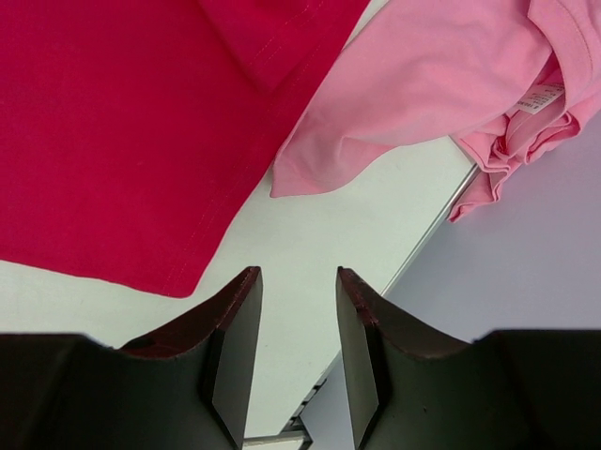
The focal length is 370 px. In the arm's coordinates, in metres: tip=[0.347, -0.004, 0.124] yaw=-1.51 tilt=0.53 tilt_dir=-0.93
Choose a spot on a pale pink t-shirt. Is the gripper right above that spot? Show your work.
Pale pink t-shirt: pixel (423, 84)
Spot straight below the gripper: (218, 165)
Gap right in the picture ≈ 0.138 m
Gap up in the picture ≈ 0.042 m
Picture right, in the arm's axes = (cos(yaw), sin(yaw)) = (cos(-1.51), sin(-1.51)) = (0.061, -0.998)
Picture up, in the arm's axes = (-sin(yaw), cos(yaw)) = (0.998, 0.061)
Move = gap right × picture right + gap up × picture up = 0.138 × (0.061, -0.998) + 0.042 × (0.998, 0.061) = (0.050, -0.135) m
Target = tip + move = (0.347, -0.004) + (0.050, -0.135) = (0.397, -0.139) m
Length of the move = √(0.050² + (-0.135)²) = 0.144 m
Lined up (within 0.02 m)? 0.144 ≥ 0.02, so no
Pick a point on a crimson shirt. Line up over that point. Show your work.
Crimson shirt: pixel (113, 142)
Spot straight below the gripper: (218, 165)
Gap right in the picture ≈ -0.058 m
Gap up in the picture ≈ 0.026 m
Picture right, in the arm's axes = (cos(yaw), sin(yaw)) = (cos(-1.51), sin(-1.51)) = (0.061, -0.998)
Picture up, in the arm's axes = (-sin(yaw), cos(yaw)) = (0.998, 0.061)
Move = gap right × picture right + gap up × picture up = -0.058 × (0.061, -0.998) + 0.026 × (0.998, 0.061) = (0.022, 0.059) m
Target = tip + move = (0.347, -0.004) + (0.022, 0.059) = (0.369, 0.055) m
Length of the move = √(0.022² + 0.059²) = 0.063 m
Lined up before the move (within 0.02 m)? 0.063 ≥ 0.02, so no
